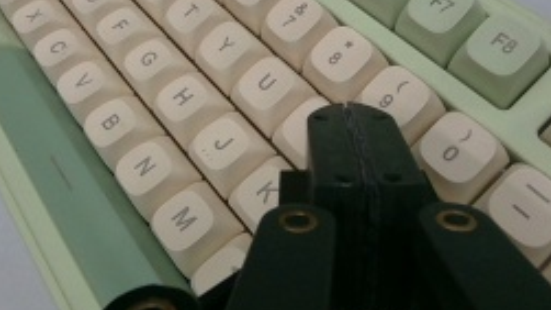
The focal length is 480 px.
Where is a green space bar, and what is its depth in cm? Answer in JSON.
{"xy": [121, 260], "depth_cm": 11.4}
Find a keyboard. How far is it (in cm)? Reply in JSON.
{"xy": [176, 3], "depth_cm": 14.9}
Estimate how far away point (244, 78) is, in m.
0.130
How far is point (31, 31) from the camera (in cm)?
15.6
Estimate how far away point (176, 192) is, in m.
0.119
